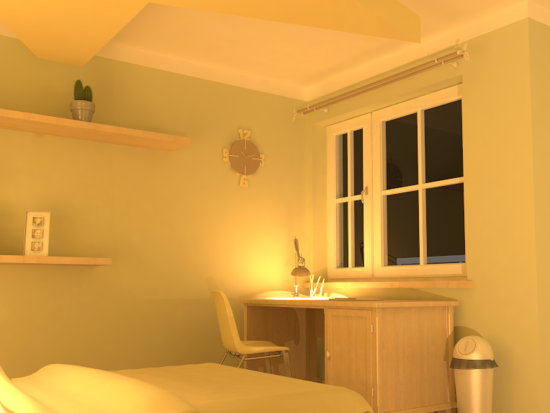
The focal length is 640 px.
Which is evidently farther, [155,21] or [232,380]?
[155,21]

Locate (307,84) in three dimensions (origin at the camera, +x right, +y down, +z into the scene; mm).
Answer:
(261, -962, 5099)

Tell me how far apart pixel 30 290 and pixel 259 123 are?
2061 mm

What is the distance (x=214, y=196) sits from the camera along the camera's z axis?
4.61m

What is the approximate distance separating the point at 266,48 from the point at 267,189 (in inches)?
42.2

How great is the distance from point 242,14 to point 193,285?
1978mm

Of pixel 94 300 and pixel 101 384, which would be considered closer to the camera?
pixel 101 384

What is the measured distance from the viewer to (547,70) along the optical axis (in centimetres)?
364

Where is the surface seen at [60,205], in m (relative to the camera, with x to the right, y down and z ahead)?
(-1.33, 0.00, 3.98)

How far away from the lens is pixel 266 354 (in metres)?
4.26

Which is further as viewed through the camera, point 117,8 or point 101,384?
point 117,8

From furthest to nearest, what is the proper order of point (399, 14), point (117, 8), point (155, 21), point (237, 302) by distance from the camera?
point (237, 302), point (155, 21), point (399, 14), point (117, 8)

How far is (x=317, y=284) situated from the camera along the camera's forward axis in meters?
4.68

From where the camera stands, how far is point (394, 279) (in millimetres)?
4459

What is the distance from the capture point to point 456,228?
4053 mm

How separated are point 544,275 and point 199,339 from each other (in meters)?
2.29

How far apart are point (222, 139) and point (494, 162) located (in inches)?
77.1

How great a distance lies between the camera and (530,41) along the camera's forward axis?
3.56 m

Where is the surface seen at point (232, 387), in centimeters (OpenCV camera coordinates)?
(-16, 68, 237)

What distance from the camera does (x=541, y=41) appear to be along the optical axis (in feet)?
11.9

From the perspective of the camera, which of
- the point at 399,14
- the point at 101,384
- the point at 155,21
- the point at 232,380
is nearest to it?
the point at 101,384

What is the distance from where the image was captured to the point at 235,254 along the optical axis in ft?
15.3

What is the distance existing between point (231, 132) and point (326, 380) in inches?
78.1
